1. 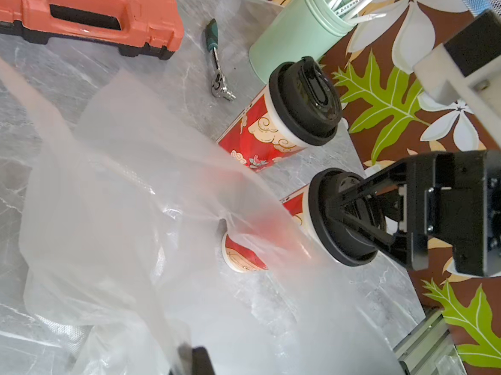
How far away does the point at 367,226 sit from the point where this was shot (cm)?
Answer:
23.9
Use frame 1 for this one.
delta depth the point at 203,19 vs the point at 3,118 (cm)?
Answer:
27.6
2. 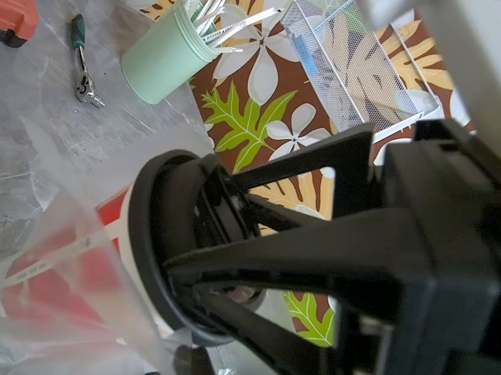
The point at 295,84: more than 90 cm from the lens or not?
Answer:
no
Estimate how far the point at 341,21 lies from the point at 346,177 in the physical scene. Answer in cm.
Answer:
61.9
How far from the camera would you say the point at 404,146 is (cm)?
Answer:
11.5
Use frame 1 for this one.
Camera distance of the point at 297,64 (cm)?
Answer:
30.6
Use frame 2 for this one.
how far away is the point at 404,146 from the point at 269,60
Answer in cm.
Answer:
65.9
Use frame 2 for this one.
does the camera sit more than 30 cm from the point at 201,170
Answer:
no
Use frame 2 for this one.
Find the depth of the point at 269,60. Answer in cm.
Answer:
71.8
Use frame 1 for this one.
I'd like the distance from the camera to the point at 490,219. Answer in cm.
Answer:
19.0
